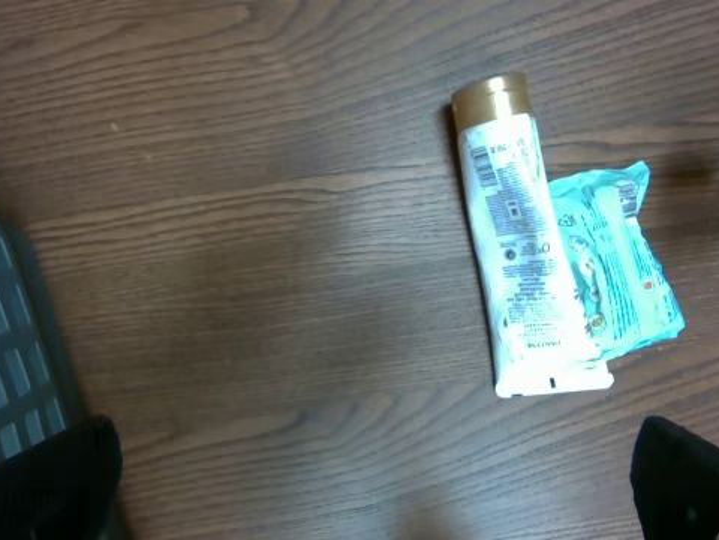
[request] Please report the distance between the lens and the surface at column 478, row 191. Measure in centimeters. Digits only.
[reply] 31.3
[request] What's the depth to the surface at column 436, row 131? Measure in centimeters. Digits only.
[reply] 33.8
[request] I need the actual distance from the surface at column 478, row 191 to the surface at column 0, row 213, not the on-screen one. Measure in centimeters. Digits only.
[reply] 32.3
